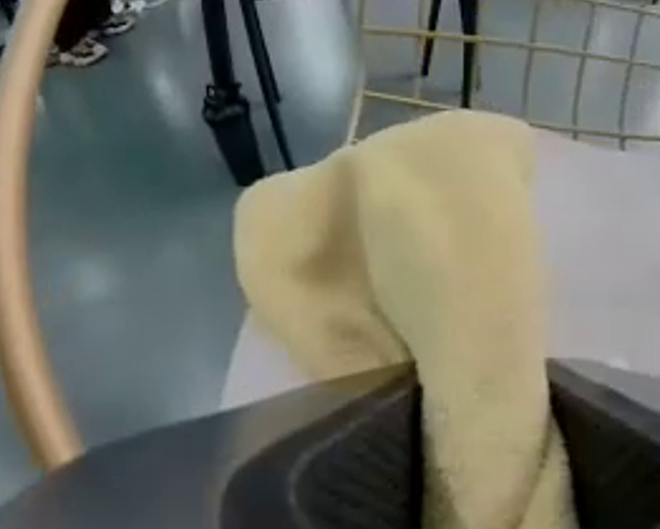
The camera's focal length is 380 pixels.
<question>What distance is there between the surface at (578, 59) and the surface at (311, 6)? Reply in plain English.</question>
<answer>That's roughly 1186 mm.</answer>
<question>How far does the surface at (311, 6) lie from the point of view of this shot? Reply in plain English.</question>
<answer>It's roughly 1494 mm from the lens.</answer>
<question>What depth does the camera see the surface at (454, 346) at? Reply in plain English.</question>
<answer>Close to 84 mm.</answer>
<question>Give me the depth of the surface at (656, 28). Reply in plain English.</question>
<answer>Looks like 1164 mm.</answer>
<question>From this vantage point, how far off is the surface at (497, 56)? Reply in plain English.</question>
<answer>The depth is 1107 mm.</answer>
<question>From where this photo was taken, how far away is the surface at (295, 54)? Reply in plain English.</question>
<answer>Somewhere near 1230 mm.</answer>
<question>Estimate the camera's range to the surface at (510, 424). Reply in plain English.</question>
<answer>82 mm or so.</answer>
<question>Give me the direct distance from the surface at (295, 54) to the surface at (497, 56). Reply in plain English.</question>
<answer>Somewhere around 720 mm.</answer>
